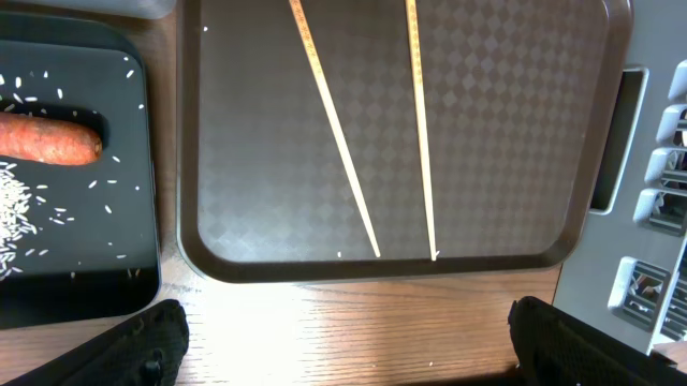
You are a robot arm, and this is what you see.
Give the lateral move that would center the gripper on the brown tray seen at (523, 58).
That's 0.166 m right.
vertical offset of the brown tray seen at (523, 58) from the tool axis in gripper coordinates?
Move the gripper 0.043 m up.
